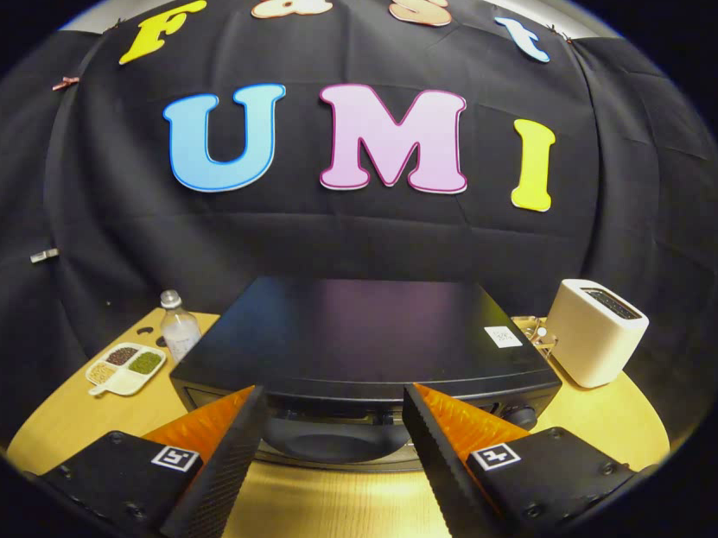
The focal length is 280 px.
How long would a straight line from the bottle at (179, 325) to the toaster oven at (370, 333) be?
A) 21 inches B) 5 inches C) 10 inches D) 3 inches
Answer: C) 10 inches
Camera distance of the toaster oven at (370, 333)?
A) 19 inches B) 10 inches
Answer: B) 10 inches
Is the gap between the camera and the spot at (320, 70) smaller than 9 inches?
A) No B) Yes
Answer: A) No
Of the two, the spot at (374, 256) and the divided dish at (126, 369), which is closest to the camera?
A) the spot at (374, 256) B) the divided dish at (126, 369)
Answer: B) the divided dish at (126, 369)
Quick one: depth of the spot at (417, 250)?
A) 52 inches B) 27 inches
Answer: B) 27 inches
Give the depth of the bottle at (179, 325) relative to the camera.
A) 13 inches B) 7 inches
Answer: A) 13 inches
